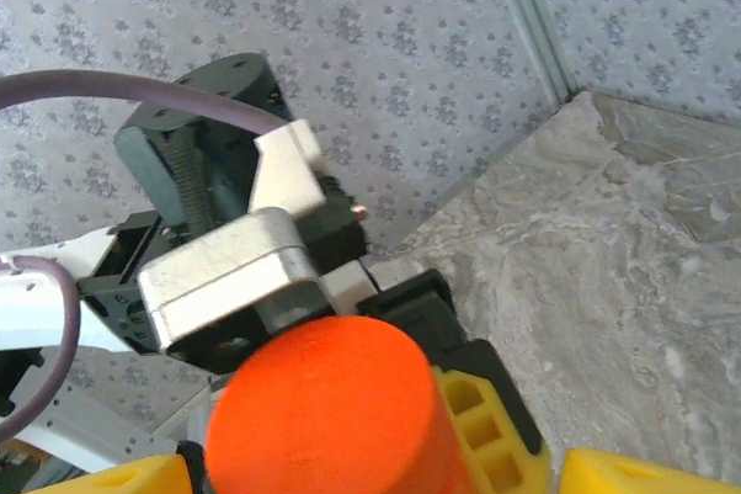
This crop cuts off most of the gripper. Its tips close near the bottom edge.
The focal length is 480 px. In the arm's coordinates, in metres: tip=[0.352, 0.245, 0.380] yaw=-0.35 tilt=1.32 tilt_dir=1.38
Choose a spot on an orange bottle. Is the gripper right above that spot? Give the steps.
Orange bottle: pixel (334, 457)
Where the gripper would land: (375, 474)
Gap right in the image ~ -0.002 m
Gap up in the image ~ -0.001 m
Image right, in the arm's axes = (cos(yaw), sin(yaw)) = (cos(-0.35), sin(-0.35)) = (0.939, -0.343)
Image up, in the arm's axes = (-sin(yaw), cos(yaw)) = (0.343, 0.939)
Move = gap right * image right + gap up * image up = -0.002 * (0.939, -0.343) + (-0.001) * (0.343, 0.939) = (-0.002, 0.000) m
Target = tip + move = (0.352, 0.245) + (-0.002, 0.000) = (0.350, 0.245) m
Length of the move = sqrt((-0.002)**2 + 0.000**2) = 0.002 m
Lined up (within 0.02 m)? 0.002 < 0.02, so yes
